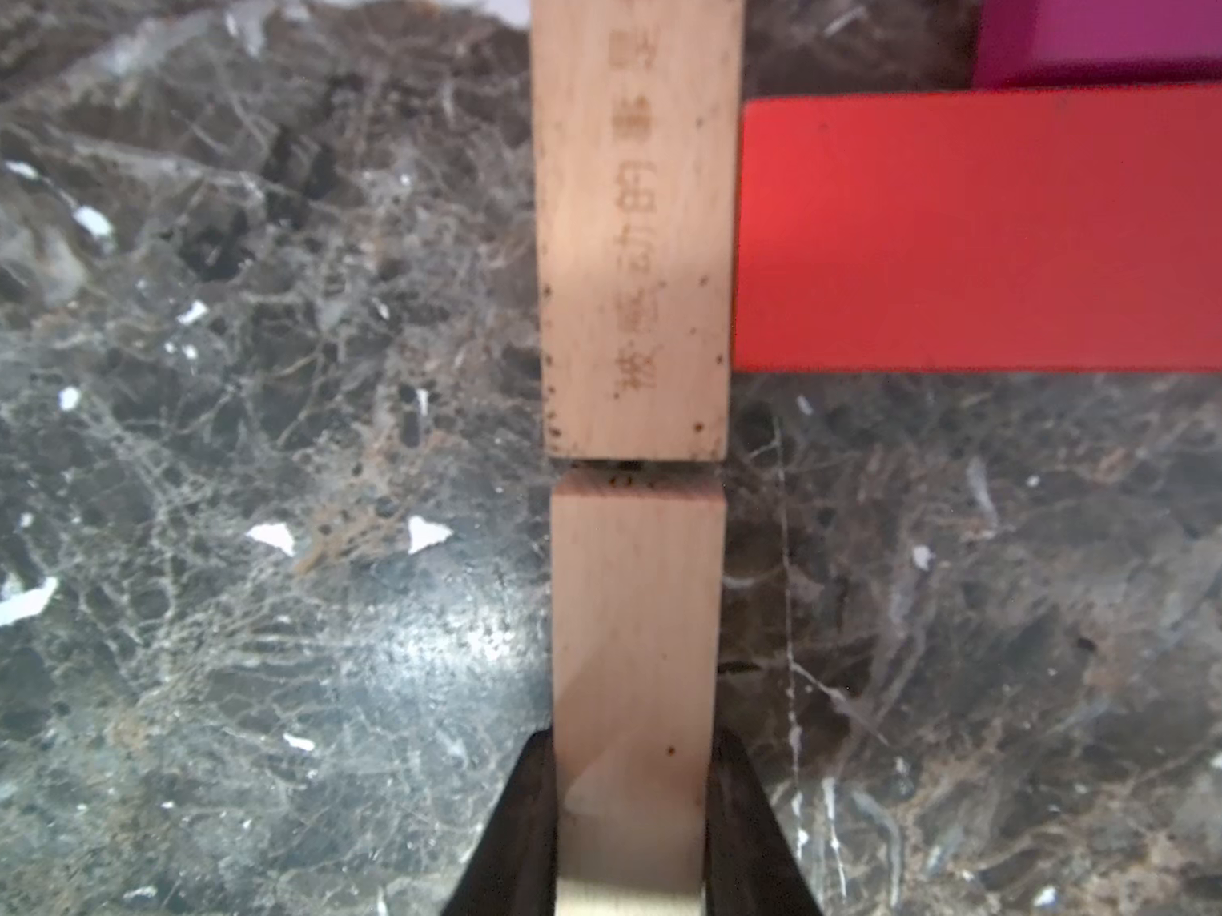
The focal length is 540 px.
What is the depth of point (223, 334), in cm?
8.9
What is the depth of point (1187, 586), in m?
0.085
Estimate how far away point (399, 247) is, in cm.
8.4
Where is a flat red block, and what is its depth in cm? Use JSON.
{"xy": [1003, 227], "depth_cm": 6.3}
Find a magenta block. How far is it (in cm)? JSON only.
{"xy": [1143, 12], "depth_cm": 5.8}
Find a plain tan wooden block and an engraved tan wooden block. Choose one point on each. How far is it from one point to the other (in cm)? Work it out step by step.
Plain tan wooden block: pixel (636, 621), depth ≈ 7.8 cm
Engraved tan wooden block: pixel (632, 206), depth ≈ 6.6 cm
Offset in the image plane ≈ 5.1 cm
Depth offset = 7.8 - 6.6 = 1.2 cm
Straight-line distance = sqrt(offset in the image plane^2 + depth offset^2) = sqrt(5.1^2 + 1.2^2) = 5.2 cm
